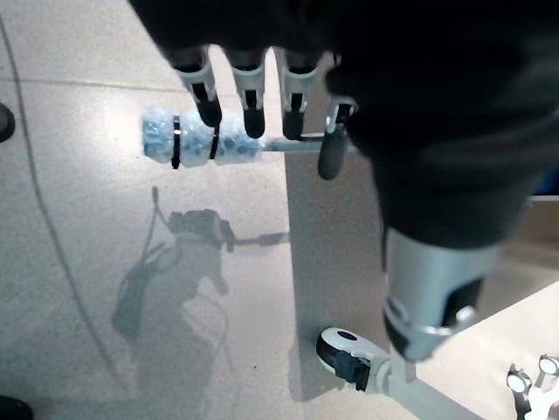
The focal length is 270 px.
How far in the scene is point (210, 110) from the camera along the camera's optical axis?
0.160 metres

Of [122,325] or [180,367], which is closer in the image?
[122,325]

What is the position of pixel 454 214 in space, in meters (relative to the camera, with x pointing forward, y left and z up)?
(0.071, -0.044, 0.003)

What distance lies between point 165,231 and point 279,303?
265 millimetres

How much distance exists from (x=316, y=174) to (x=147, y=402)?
1.719ft

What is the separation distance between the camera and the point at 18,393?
0.381 m

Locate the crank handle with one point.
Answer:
(199, 143)

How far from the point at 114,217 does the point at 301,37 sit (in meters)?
0.452

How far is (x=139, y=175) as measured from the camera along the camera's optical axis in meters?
0.446

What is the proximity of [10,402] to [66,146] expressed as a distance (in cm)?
37.0

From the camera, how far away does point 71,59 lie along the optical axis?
406mm

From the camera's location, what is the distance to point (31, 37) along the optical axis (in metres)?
0.384

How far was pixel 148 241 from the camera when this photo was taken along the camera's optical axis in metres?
0.452

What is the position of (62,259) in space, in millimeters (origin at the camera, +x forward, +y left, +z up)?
(403, 330, -50)

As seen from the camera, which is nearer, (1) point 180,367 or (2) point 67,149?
(2) point 67,149

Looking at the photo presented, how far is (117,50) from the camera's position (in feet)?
1.426

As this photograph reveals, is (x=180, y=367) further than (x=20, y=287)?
Yes

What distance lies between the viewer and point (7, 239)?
376mm
